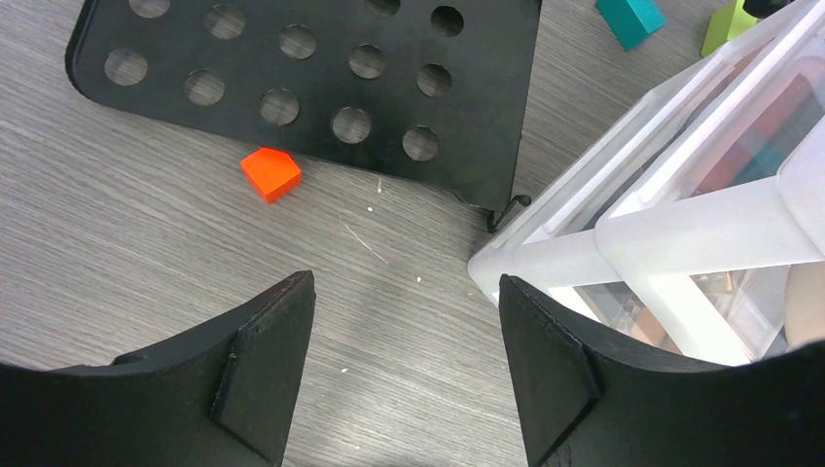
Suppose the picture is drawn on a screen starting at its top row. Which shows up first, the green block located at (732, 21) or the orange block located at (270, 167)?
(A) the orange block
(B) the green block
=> B
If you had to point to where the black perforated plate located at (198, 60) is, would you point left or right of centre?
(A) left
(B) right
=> A
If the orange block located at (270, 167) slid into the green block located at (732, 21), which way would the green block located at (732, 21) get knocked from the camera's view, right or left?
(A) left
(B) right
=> B
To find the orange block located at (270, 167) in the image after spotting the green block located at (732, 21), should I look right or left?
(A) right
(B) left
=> B
